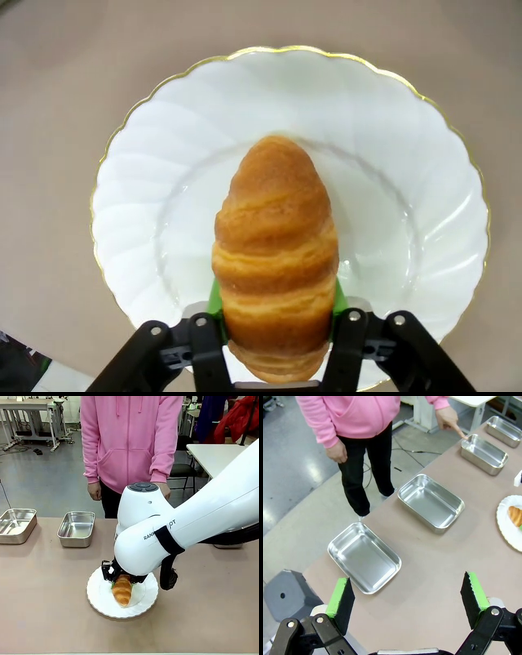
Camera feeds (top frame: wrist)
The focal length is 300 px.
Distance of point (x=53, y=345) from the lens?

25.8 cm.

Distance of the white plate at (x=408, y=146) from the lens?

10.6 cm.

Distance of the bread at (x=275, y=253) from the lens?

9.9 cm.

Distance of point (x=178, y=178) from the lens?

13.0 cm.

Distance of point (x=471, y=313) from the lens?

15.0 cm.

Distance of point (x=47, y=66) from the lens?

13.0 cm.

